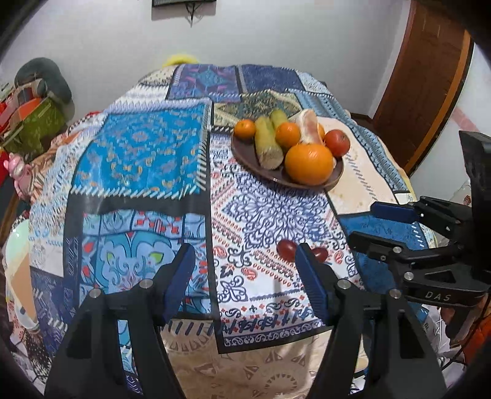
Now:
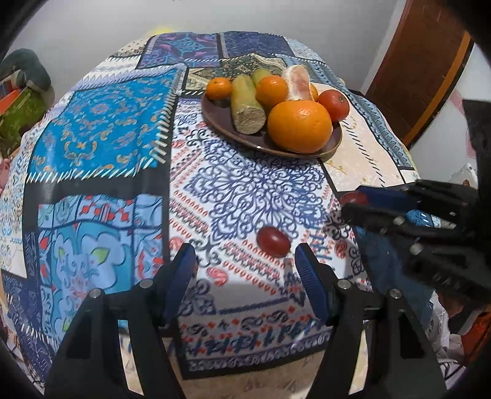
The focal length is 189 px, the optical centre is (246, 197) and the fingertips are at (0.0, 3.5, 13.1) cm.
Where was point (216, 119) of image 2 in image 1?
[245, 156]
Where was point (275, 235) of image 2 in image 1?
[290, 246]
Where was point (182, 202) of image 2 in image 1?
[221, 220]
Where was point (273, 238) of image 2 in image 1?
[288, 248]
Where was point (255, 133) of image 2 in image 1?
[275, 169]
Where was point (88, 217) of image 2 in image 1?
[144, 228]
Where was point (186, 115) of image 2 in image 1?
[219, 150]
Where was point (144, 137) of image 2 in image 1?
[187, 167]
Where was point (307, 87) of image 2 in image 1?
[316, 128]
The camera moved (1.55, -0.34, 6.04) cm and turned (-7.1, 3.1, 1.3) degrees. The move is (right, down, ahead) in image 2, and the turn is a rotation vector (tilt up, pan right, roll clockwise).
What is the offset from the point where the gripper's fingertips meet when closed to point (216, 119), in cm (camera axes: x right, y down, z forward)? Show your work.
Same point in image 1: (245, 156)
Lens distortion: too large to triangulate
Depth by eye ~ 19.8 cm
Right of the camera ~ -3.3 cm
Down from the camera ~ -8.8 cm
Offset = (right, down, depth) - fingertips = (-3.3, -8.8, 19.8) - (0.0, 3.5, 13.1) = (-3.3, -12.3, 6.7) cm
Would closing now pinch that exact spot? no
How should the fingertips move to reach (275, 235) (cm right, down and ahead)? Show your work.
Same point in image 1: (290, 246)
Lens distortion: too large to triangulate
Depth by eye ~ 14.1 cm
Right of the camera = (x - centre x) * depth / focal length = (275 - 246) * 14.1 / 189 = 2.2 cm
Down from the camera = (y - centre y) * depth / focal length = (235 - 197) * 14.1 / 189 = 2.8 cm
Offset = (right, down, depth) - fingertips = (2.2, 2.8, 14.1) - (0.0, 3.5, 13.1) = (2.2, -0.7, 1.0) cm
Would closing now pinch that exact spot? maybe
